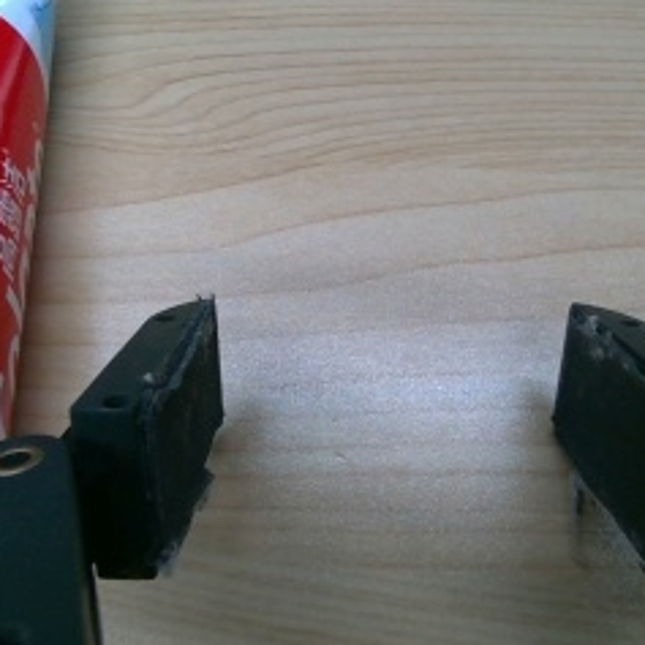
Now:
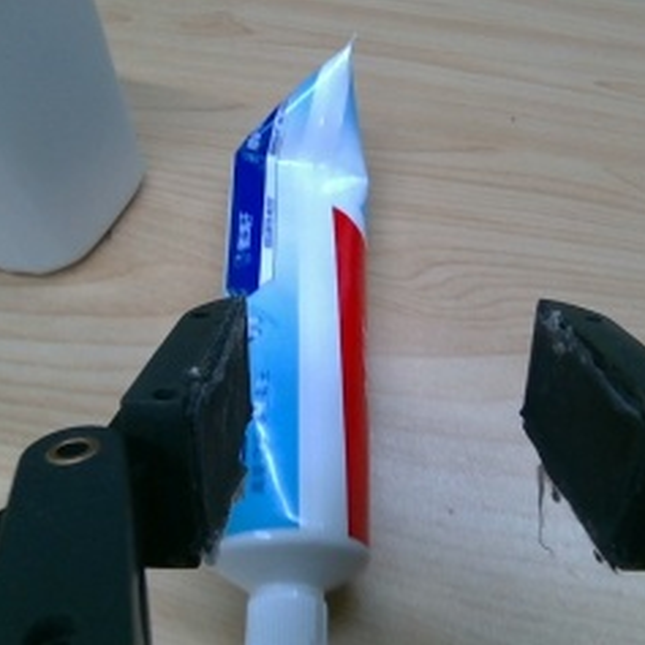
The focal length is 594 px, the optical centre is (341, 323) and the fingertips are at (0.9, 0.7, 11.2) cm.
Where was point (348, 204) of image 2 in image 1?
[10, 5]
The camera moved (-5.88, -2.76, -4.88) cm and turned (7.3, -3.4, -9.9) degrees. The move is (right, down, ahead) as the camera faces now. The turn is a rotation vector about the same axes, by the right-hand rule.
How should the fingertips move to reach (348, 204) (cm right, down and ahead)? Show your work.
In image 1: (10, 5)
Lens distortion: small
Without the rotation = (10, 5) rotated by (-7.3, 3.4, 9.9) degrees = (120, 60)
Shift in x = 120 - 348 = -228 px
Pixels from centre = 120 - 341 = -221 px
Depth = (focal length * move right - pixels from centre * move ahead) / shift = (594 * (-5.88) - (-221) * (-4.88)) / (-228) = (-3492.72 - 1078.48) / (-228) = -4571.2 / (-228) = 20.0 cm
Right of the camera = (x - centre x) * depth / focal length = (348 - 341) * 20.0 / 594 = 0.2 cm
Down from the camera = (y - centre y) * depth / focal length = (204 - 323) * 20.0 / 594 = -4.0 cm
Offset = (right, down, depth) - fingertips = (0.2, -4.0, 20.0) - (0.9, 0.7, 11.2) = (-0.7, -4.7, 8.8) cm
Between the fingers? no
